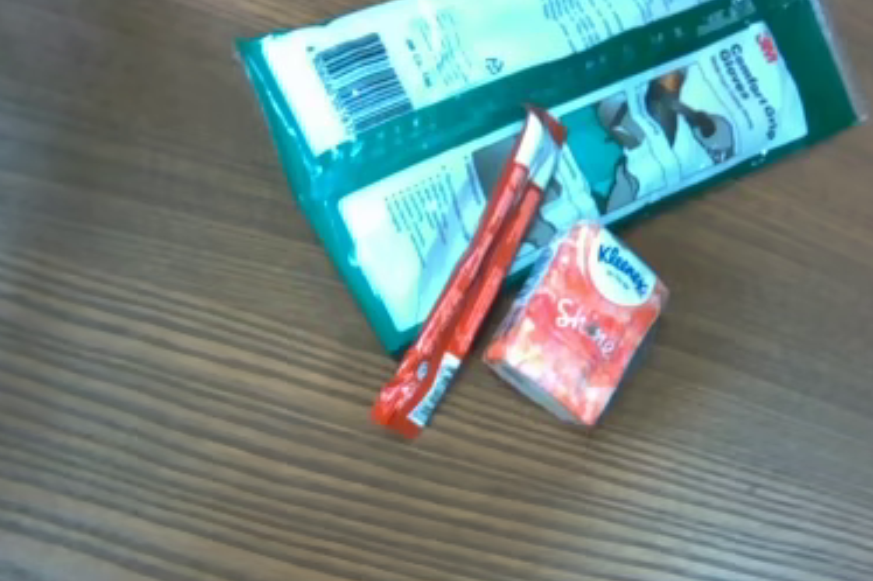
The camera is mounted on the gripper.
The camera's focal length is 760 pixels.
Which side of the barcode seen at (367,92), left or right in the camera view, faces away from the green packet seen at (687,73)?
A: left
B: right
A
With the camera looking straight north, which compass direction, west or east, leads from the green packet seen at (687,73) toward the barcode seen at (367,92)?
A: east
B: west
B
